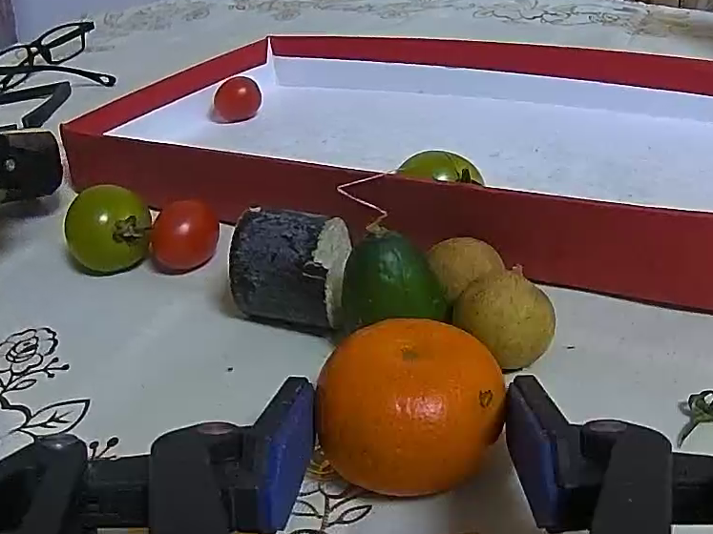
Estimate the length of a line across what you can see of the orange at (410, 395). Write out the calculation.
Physical size ≈ 3.6 cm
Edges: (410, 318), (410, 496)
Apparent size = 496 − 318 = 178 px
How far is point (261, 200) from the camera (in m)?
0.271
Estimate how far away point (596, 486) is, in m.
0.092
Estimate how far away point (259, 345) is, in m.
0.213
